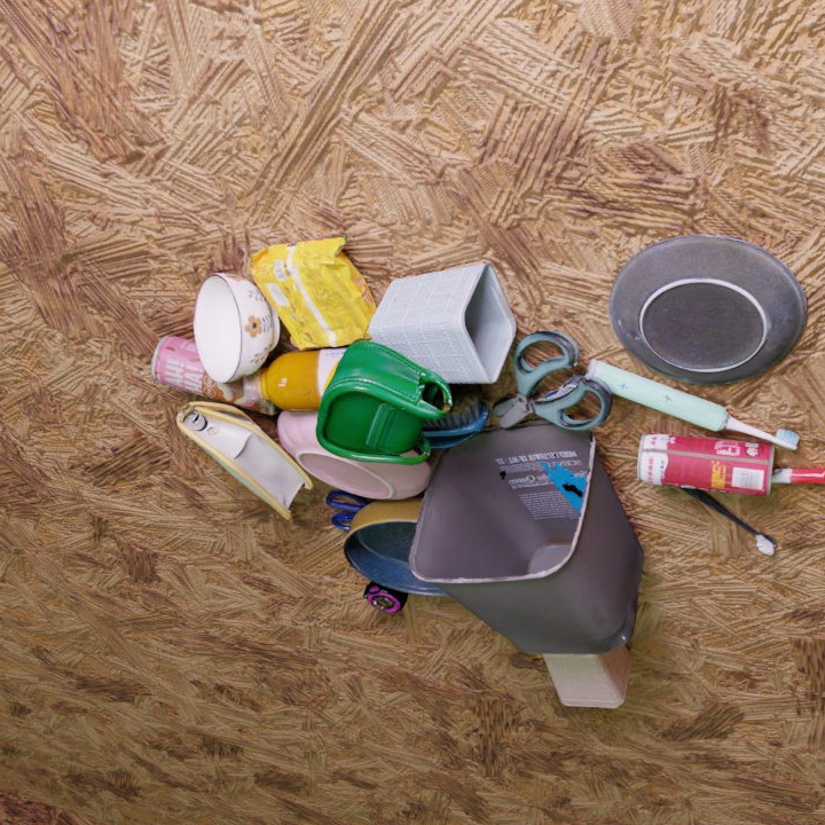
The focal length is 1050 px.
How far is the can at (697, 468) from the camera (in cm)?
108.6
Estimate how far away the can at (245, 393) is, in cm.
119.4
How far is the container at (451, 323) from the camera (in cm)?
102.5
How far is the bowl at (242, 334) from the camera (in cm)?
110.6
